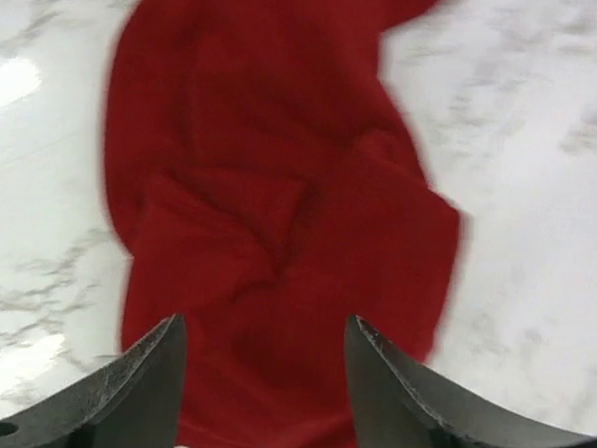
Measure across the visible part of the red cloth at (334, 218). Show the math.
Physical size ≈ 20.2 cm
Endpoints: (110, 213), (458, 222)
Size in the image = √((458 − 110)² + (222 − 213)²) = 348 px
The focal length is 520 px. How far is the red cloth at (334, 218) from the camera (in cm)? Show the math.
Depth = focal length × physical size / size in the image = 520 × 20.2 / 348 = 30.2 cm
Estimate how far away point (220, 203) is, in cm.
31.0
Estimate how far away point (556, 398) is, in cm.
42.2
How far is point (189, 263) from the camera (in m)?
0.302
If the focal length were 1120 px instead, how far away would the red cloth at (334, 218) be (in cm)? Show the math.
Depth = focal length × physical size / size in the image = 1120 × 20.2 / 348 = 65.0 cm
